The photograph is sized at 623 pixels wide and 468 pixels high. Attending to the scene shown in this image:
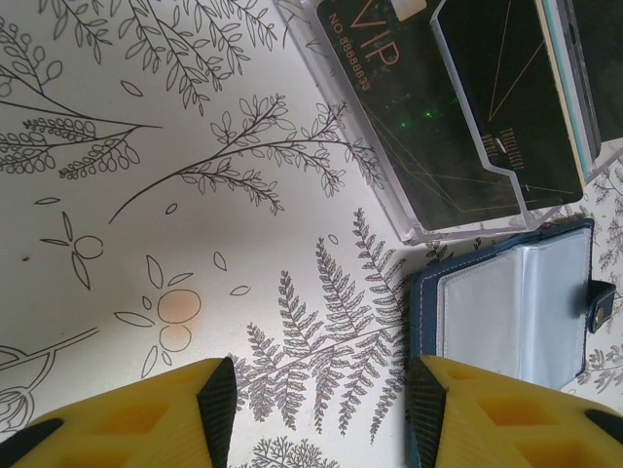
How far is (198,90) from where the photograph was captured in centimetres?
11.0

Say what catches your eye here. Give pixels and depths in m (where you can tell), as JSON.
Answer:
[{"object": "clear case", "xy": [375, 180]}, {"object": "dark credit card", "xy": [414, 117], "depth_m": 0.121}]

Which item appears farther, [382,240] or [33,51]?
[382,240]

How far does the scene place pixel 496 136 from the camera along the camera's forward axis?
0.115 metres

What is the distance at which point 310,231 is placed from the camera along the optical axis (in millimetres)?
136

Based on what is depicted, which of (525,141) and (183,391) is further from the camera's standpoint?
(525,141)

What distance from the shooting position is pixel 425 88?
114 mm

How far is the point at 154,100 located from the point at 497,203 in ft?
0.368

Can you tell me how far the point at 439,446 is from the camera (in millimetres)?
72

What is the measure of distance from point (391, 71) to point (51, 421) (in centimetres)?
11.8

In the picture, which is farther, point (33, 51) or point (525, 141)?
point (525, 141)

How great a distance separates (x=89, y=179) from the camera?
100 mm

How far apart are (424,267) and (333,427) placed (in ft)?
0.253

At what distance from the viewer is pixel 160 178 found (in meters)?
0.108

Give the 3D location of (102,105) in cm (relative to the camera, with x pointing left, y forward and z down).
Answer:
(5.6, 9.9, -3.4)

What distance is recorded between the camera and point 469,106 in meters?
0.112

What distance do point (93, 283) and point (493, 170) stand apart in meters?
0.124

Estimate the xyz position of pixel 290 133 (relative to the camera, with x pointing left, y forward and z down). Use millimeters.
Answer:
(8, 127, -34)
